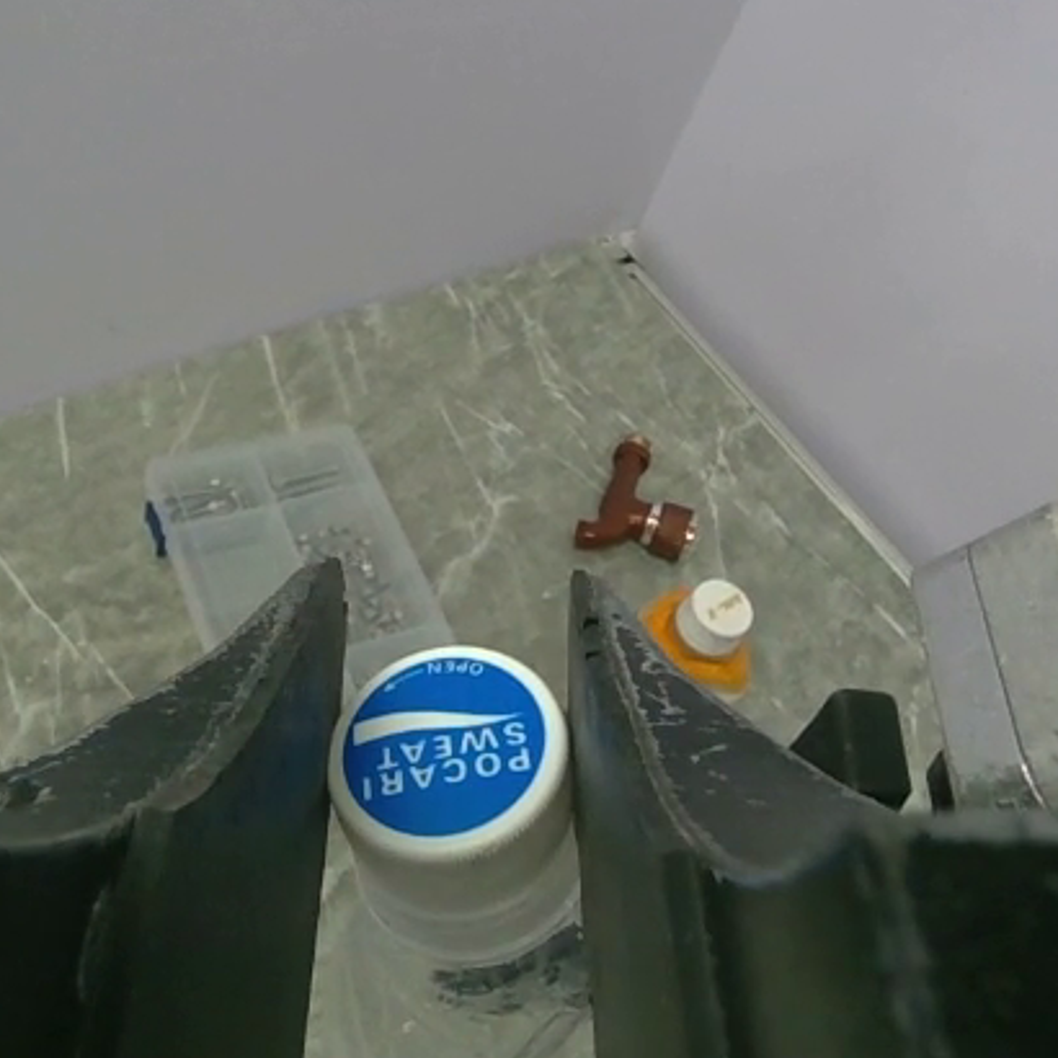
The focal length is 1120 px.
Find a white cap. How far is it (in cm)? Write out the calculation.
Location: (447, 741)
Edges: (440, 650), (462, 964)
Size in pixels = sqrt((462 - 440)**2 + (964 - 650)**2) = 315 px
Real size ~ 3.9 cm
Depth = focal length * real size / size in pixels = 1120 * 3.9 / 315 = 13.9 cm
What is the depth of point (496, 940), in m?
0.135
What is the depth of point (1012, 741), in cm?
13.2
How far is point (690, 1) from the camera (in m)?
0.805
